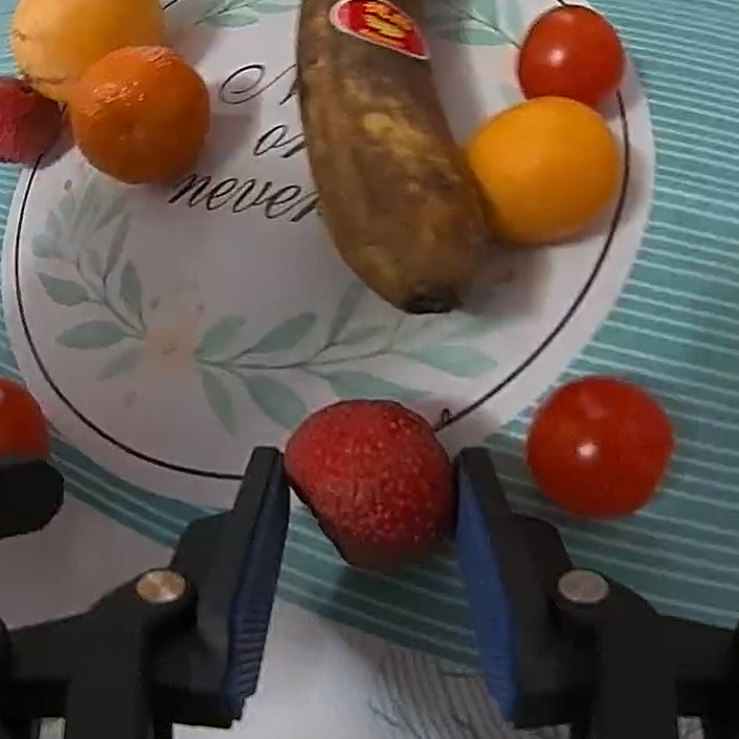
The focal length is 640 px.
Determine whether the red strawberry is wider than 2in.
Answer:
No.
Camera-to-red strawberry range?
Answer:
4.0in.
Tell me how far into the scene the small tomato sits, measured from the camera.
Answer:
4.1in.
